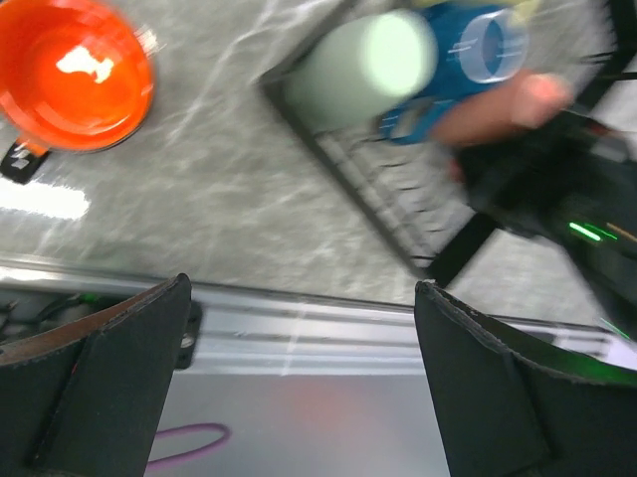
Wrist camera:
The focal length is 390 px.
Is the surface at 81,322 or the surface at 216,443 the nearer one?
The surface at 81,322.

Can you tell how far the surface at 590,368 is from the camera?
6.9 cm.

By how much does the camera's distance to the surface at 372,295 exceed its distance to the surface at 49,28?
20.3 cm.

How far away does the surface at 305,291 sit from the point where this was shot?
42.7 cm.

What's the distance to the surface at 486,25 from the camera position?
26.9 cm.

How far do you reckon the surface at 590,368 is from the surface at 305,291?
36.5 cm.

